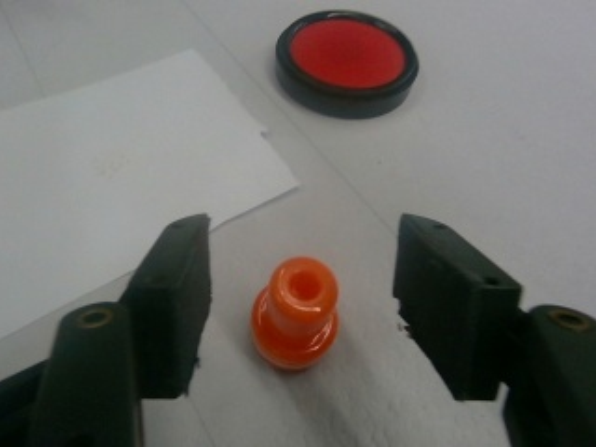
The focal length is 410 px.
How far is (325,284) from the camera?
103 mm

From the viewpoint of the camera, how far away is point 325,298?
3.98 inches

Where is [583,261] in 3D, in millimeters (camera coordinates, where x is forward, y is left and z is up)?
(160, -107, -14)

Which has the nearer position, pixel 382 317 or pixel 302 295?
pixel 302 295

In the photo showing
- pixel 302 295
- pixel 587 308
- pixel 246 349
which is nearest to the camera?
pixel 302 295

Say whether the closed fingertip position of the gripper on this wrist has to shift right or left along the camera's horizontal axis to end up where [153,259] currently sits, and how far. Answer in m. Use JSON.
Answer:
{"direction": "left", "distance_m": 0.027}

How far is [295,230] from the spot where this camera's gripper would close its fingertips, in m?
0.042

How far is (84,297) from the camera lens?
0.132 m

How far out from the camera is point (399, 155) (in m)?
0.181

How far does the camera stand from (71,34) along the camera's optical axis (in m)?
0.206

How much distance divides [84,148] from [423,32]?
0.627 feet

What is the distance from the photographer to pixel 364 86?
0.185 metres

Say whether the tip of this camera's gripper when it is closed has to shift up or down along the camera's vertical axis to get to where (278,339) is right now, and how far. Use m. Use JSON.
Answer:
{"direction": "down", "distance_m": 0.027}

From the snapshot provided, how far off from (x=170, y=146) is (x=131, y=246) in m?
0.050

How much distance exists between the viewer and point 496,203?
0.171 metres

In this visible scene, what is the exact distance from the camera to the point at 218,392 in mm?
122

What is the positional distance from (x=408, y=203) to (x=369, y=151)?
3.0 cm

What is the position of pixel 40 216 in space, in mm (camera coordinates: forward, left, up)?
(146, 98, 2)

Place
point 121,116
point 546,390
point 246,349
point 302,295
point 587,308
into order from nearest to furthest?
point 546,390 < point 302,295 < point 246,349 < point 587,308 < point 121,116

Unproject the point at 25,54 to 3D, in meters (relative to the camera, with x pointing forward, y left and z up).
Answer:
(0.194, 0.139, 0.086)

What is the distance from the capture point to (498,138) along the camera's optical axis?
0.192 metres

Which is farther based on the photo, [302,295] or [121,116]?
[121,116]

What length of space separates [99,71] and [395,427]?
19.9cm

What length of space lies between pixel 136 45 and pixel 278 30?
7.7cm

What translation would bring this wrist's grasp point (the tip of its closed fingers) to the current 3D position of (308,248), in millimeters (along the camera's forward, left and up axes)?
(38, -3, -3)

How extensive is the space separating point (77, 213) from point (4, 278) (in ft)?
0.109

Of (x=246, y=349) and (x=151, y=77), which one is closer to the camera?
(x=246, y=349)
